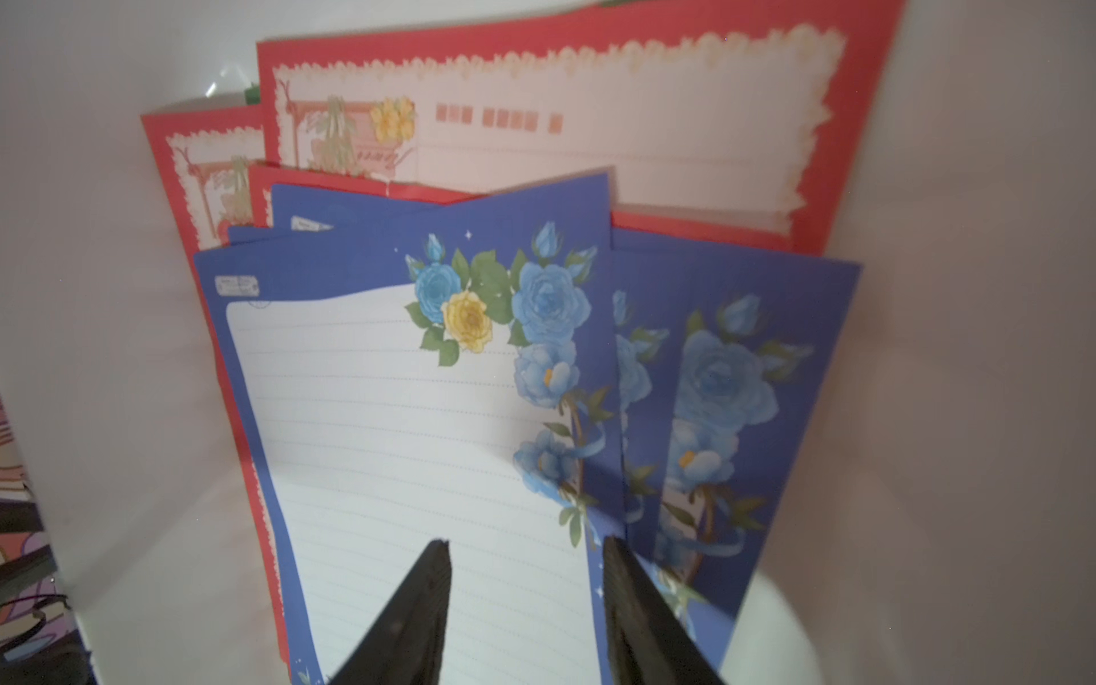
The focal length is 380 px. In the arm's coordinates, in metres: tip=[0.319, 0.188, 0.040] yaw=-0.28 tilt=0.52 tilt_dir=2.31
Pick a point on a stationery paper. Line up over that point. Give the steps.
Stationery paper: pixel (416, 341)
Where the gripper would land: (567, 506)
Gap right in the image ≈ -0.045 m
Gap up in the image ≈ 0.045 m
Image right, in the arm's axes = (cos(yaw), sin(yaw)) = (cos(-0.28), sin(-0.28)) = (0.961, -0.276)
Image up, in the arm's axes = (-sin(yaw), cos(yaw)) = (0.276, 0.961)
Move = gap right × image right + gap up × image up = -0.045 × (0.961, -0.276) + 0.045 × (0.276, 0.961) = (-0.031, 0.056) m
New position = tip + move = (0.319, 0.188) + (-0.031, 0.056) = (0.288, 0.244) m
Distance to move = √((-0.031)² + 0.056²) = 0.064 m
Lined up before moving (within 0.02 m)? 0.064 ≥ 0.02, so no
